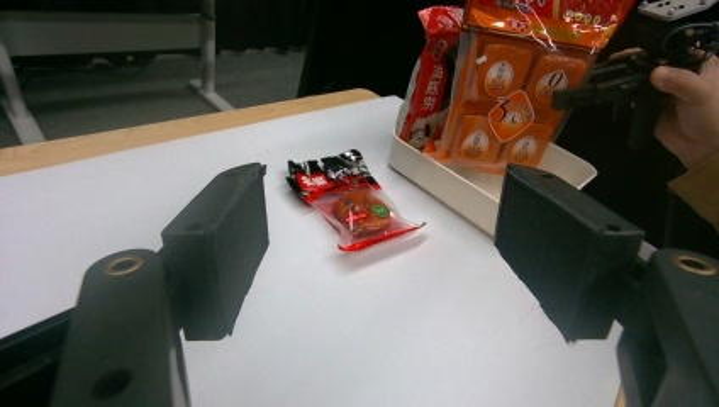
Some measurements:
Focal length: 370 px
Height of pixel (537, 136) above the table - 10.9 centimeters
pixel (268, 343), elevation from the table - 0.0 centimeters
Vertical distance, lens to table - 26.2 centimeters
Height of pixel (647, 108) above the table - 17.7 centimeters
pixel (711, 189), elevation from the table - 12.8 centimeters
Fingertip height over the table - 20.2 centimeters
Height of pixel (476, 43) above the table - 18.7 centimeters
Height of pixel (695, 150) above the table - 15.4 centimeters
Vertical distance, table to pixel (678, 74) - 22.0 centimeters
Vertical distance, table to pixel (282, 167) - 0.0 centimeters
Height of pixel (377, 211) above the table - 2.2 centimeters
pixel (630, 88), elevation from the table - 19.4 centimeters
